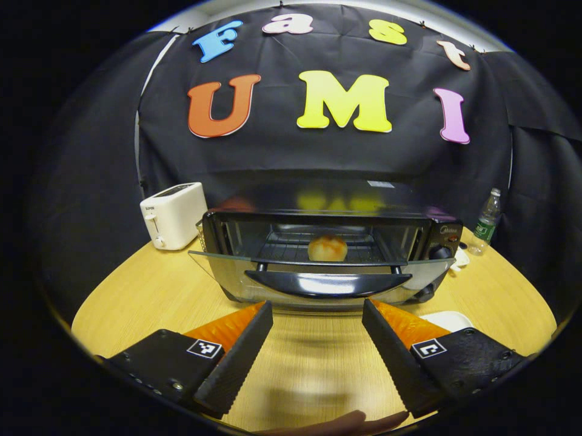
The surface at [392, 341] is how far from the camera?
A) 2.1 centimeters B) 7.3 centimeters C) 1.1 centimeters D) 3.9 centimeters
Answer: B) 7.3 centimeters
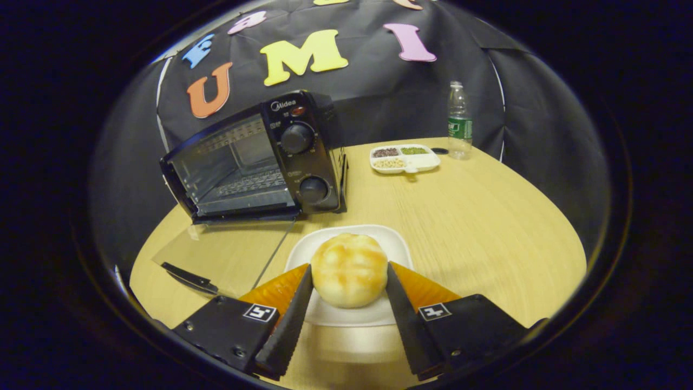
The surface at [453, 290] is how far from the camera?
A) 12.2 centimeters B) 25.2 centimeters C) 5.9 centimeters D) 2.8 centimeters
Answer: A) 12.2 centimeters
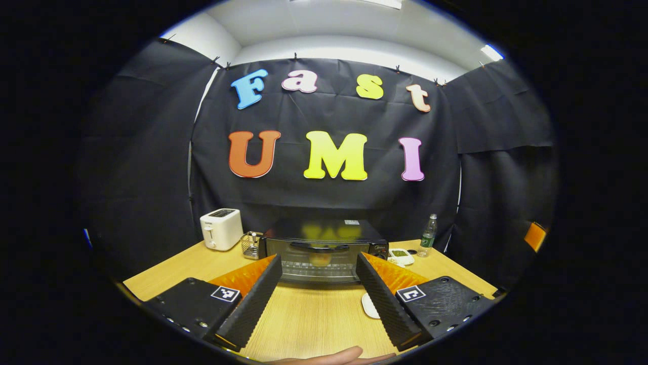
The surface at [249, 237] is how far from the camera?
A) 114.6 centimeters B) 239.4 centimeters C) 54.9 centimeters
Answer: C) 54.9 centimeters
